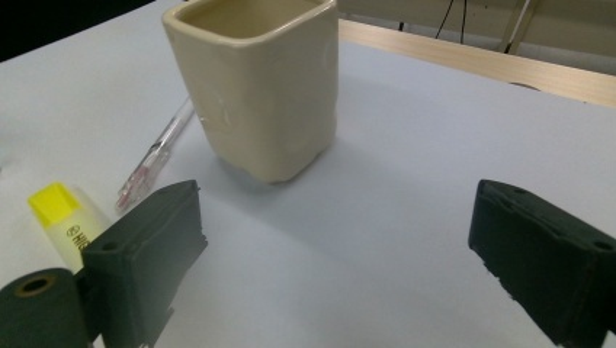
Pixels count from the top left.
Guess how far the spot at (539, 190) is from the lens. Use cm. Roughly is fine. 21 centimetres
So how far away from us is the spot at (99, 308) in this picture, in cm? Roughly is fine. 6 centimetres
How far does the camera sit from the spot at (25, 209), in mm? 226 millimetres
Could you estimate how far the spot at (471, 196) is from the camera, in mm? 209 millimetres
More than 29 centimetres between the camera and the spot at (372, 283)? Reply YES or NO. NO
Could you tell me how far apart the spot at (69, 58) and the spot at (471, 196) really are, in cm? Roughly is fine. 48 centimetres
